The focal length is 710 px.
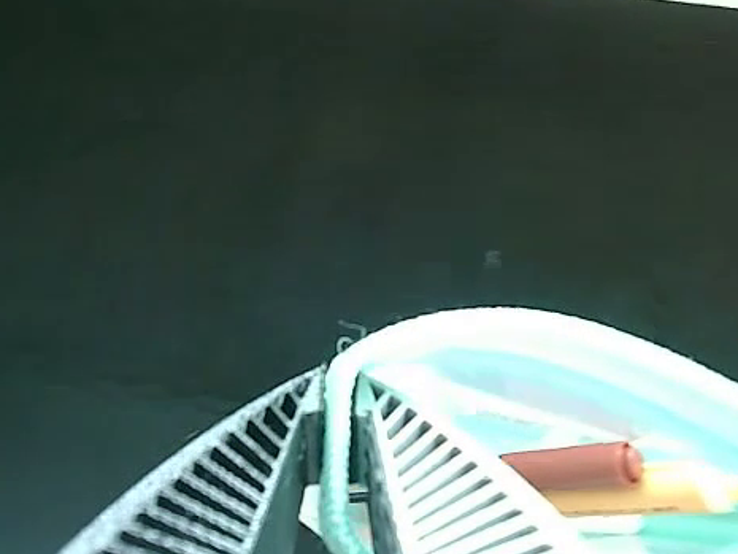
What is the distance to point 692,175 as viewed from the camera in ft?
1.002

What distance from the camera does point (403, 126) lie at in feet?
1.065

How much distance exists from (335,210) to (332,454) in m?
0.194

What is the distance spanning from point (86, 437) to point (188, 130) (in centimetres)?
14.0

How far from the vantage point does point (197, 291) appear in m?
0.305

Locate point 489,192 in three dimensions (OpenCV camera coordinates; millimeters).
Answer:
(52, -37, 311)

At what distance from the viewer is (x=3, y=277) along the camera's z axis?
313 mm

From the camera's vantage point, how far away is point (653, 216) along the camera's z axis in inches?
11.84

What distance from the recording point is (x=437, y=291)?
297 mm

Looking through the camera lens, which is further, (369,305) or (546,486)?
(369,305)

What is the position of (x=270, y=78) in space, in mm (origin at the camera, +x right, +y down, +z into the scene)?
(-45, -92, 337)

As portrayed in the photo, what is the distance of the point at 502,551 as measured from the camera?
0.090 metres

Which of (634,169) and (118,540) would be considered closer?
(118,540)

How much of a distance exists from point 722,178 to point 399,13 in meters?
0.165

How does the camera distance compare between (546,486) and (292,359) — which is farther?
(292,359)

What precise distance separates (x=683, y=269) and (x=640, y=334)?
3.5cm

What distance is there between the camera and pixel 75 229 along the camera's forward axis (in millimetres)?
318

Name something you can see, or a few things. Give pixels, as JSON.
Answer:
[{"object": "pencil", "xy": [638, 492]}]
